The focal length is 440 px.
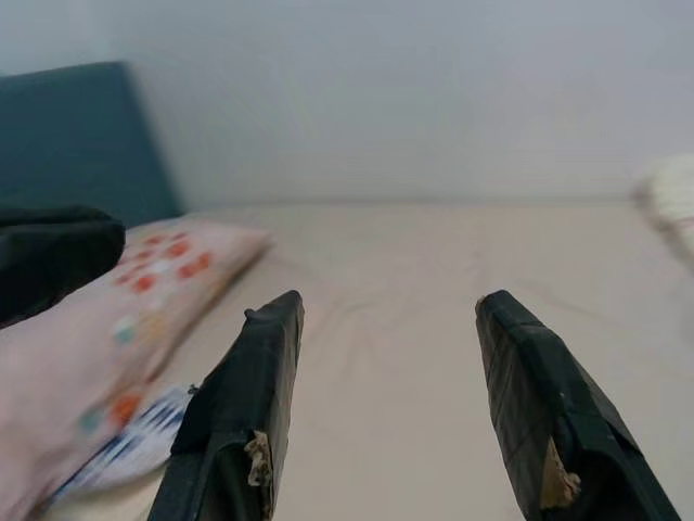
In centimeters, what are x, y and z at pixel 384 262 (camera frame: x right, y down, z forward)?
(7.6, 1.2, 85.6)

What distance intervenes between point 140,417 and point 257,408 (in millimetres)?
650

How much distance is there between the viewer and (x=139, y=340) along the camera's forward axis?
66.0 centimetres

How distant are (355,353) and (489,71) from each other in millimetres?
637

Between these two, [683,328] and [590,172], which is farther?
[590,172]

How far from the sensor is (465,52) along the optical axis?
0.887 meters

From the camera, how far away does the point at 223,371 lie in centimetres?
7.3

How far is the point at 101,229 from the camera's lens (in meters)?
0.155

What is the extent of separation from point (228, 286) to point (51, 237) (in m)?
0.745

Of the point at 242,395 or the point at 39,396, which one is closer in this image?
the point at 242,395

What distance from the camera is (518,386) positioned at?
3.07 inches

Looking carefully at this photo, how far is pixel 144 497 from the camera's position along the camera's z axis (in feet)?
1.648

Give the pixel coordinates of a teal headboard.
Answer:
[76,119]

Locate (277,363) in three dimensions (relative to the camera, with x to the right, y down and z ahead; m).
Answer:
(-0.012, 0.018, 0.074)

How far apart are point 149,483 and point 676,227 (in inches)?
35.47

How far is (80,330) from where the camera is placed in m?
0.621

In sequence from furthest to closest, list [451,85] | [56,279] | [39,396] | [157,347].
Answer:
[451,85], [157,347], [39,396], [56,279]

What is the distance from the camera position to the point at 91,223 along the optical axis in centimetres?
15.6
